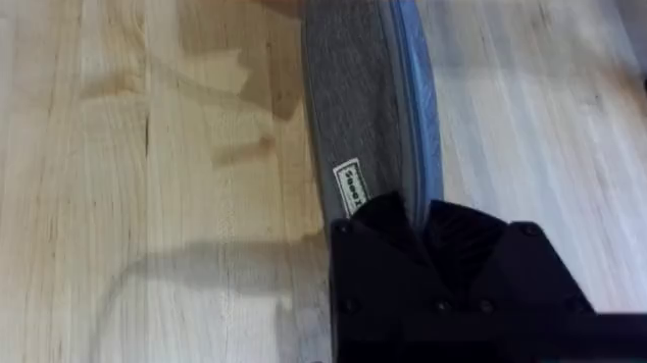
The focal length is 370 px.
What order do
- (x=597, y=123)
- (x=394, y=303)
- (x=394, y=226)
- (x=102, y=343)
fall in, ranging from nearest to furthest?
(x=394, y=303)
(x=394, y=226)
(x=102, y=343)
(x=597, y=123)

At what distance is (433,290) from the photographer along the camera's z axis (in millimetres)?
108

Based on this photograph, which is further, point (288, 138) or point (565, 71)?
point (565, 71)

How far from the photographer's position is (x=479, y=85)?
0.31 meters

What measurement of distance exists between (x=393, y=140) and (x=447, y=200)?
0.13 metres

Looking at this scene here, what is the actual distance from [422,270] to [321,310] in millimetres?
148

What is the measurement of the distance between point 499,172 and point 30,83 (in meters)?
0.36

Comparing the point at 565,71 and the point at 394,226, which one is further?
the point at 565,71

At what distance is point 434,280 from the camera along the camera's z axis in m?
0.11

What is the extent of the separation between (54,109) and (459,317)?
0.30 m

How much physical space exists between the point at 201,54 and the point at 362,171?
0.589 feet

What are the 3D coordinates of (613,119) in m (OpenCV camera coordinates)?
(0.242, -0.051, 0.312)

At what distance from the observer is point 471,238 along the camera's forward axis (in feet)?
0.44

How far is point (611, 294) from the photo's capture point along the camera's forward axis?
271 millimetres

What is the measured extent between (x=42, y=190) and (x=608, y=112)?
17.29 inches

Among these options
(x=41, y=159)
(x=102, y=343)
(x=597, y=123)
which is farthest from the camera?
(x=597, y=123)

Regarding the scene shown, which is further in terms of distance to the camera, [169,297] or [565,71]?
[565,71]

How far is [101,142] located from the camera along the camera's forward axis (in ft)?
0.87

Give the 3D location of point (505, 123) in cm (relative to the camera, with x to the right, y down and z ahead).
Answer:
(14.7, -4.6, 30.1)

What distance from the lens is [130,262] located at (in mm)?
245

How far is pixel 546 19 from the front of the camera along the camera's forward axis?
334mm

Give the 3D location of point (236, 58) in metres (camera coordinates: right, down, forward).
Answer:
(-0.068, -0.096, 0.293)

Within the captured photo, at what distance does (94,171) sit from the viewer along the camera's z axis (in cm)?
25.8
